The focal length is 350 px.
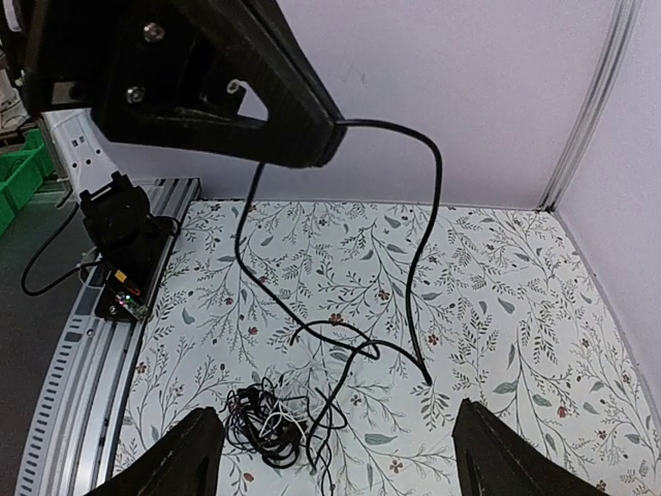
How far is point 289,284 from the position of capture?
472 millimetres

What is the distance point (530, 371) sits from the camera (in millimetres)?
388

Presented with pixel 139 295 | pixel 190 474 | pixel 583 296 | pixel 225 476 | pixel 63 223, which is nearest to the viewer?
pixel 190 474

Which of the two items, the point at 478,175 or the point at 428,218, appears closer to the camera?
the point at 428,218

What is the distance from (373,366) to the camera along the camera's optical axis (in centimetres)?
39.5

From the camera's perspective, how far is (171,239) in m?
0.52

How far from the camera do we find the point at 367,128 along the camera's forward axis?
1.863 feet

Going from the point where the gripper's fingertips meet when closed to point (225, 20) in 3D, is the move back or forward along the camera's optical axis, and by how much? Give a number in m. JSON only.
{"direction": "back", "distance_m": 0.017}

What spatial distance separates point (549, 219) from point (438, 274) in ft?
1.03

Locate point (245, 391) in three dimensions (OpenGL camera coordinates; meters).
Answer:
(-0.088, -0.149, -0.333)

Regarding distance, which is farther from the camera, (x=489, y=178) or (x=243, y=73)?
(x=489, y=178)

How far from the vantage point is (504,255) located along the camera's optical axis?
1.745 feet

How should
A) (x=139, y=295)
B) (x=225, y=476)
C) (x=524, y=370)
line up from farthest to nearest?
1. (x=139, y=295)
2. (x=524, y=370)
3. (x=225, y=476)

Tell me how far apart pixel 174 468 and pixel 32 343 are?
49.5 cm

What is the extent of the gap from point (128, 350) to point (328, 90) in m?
0.48

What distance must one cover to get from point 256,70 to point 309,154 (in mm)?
26

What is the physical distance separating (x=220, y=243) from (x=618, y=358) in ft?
2.11

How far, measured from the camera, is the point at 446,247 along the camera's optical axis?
21.18 inches

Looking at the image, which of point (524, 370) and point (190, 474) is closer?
point (190, 474)

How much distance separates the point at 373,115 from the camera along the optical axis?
0.55 meters

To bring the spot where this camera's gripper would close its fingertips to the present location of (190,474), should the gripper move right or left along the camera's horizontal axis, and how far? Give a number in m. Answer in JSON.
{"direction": "left", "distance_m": 0.039}

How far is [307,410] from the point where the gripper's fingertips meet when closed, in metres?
0.29

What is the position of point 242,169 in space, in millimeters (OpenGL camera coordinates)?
(-165, 140, -626)

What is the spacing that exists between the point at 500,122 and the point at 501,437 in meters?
0.61

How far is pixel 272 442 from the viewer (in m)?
0.29

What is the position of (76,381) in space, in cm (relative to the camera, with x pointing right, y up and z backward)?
(-31.8, -17.0, -33.8)

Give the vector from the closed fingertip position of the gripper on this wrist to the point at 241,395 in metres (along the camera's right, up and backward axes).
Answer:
(-0.094, -0.100, -0.237)
